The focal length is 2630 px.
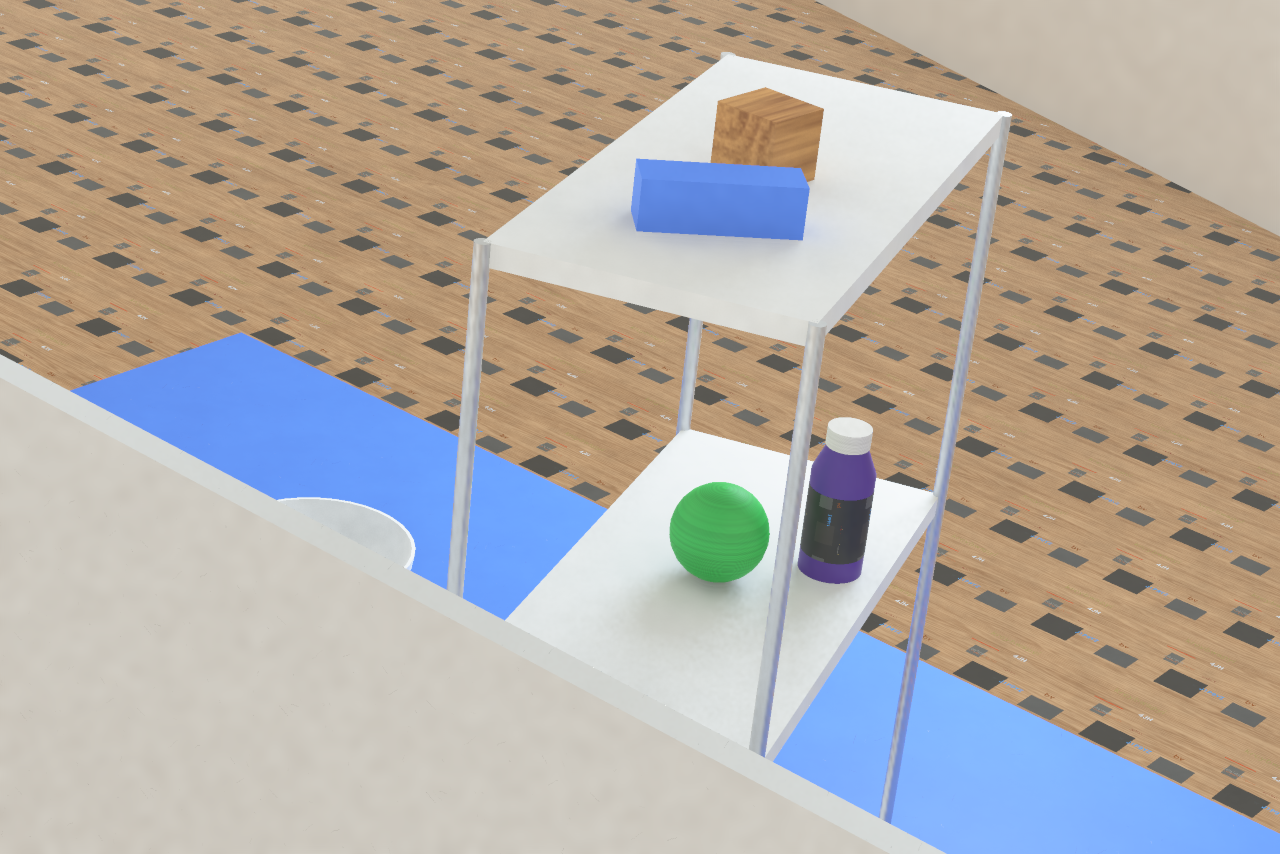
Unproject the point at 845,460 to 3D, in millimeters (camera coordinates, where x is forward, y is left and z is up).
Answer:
(1732, -135, -22)

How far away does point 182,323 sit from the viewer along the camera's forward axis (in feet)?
15.891

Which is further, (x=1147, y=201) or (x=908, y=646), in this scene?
(x=1147, y=201)

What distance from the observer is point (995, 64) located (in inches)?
257.82

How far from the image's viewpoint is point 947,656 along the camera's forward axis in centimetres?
403.1

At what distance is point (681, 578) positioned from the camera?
1.751m

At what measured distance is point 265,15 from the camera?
6.531m

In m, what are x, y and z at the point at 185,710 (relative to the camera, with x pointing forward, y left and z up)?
(1.527, 0.264, -0.165)

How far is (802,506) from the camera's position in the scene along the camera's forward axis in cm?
186.3

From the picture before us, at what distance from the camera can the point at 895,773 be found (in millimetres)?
2001

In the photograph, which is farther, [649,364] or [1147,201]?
[1147,201]

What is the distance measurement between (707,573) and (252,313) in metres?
3.295

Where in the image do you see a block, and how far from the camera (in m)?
(719, 199), 1.512 m

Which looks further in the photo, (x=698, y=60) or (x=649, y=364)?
(x=698, y=60)

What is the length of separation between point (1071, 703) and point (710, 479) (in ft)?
7.131

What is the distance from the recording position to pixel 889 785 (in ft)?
6.580

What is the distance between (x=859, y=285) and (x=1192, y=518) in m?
3.166

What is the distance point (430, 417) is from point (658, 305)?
3.165 meters
